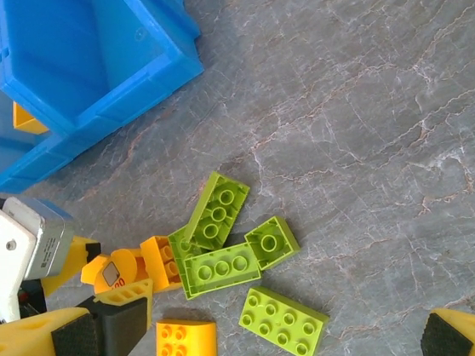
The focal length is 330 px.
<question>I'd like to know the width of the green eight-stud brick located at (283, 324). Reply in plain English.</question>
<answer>Side to side, the width of the green eight-stud brick located at (283, 324) is about 3.6 centimeters.</answer>
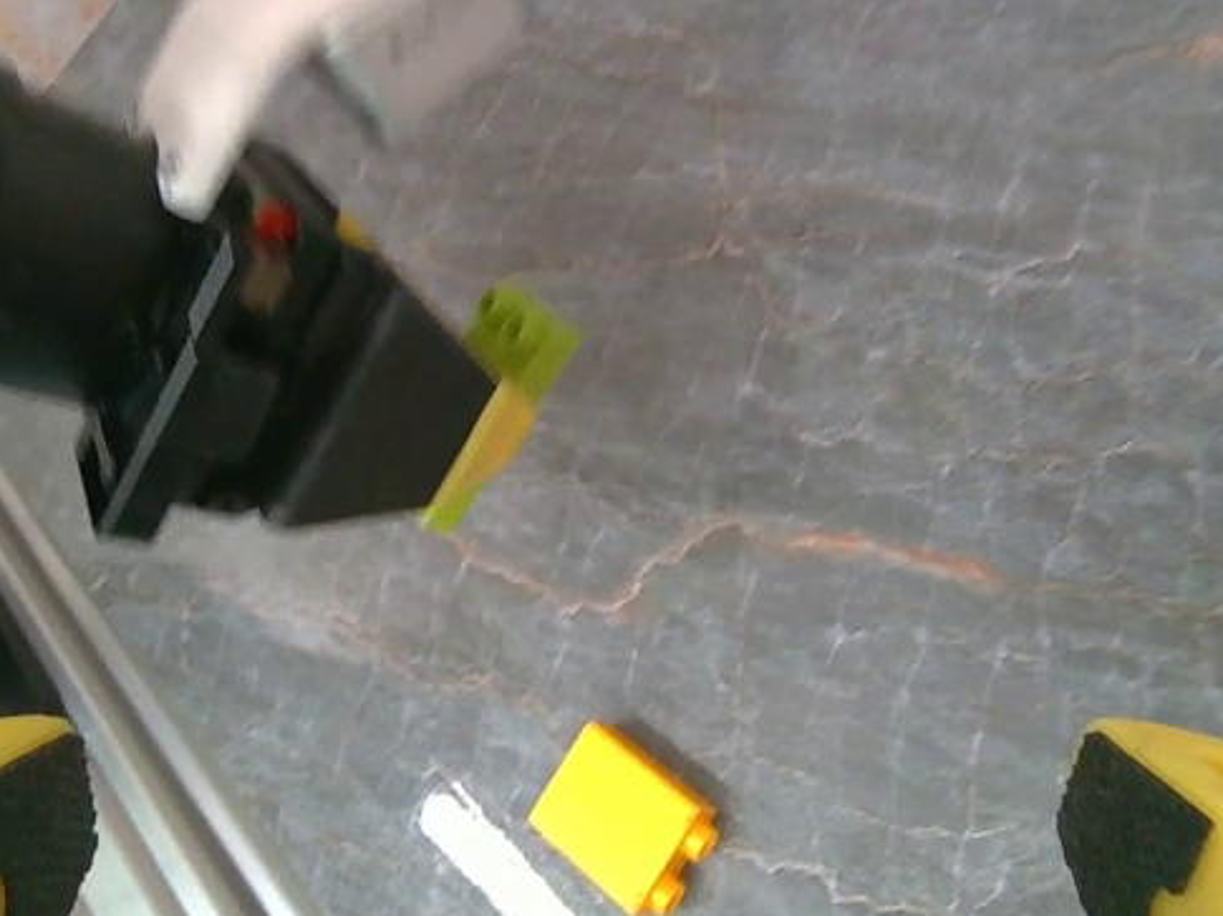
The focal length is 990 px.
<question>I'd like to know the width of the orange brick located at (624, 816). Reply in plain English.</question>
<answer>Side to side, the width of the orange brick located at (624, 816) is about 4.1 centimeters.</answer>
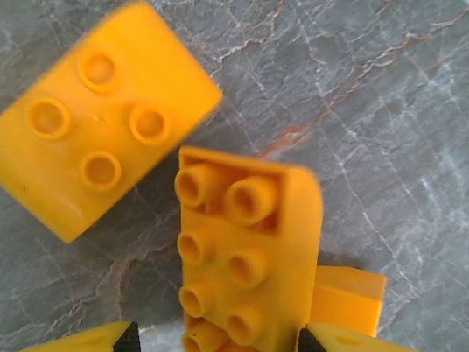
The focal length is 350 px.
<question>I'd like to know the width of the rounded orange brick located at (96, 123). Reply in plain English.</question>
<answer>Side to side, the width of the rounded orange brick located at (96, 123) is about 3.1 centimeters.</answer>
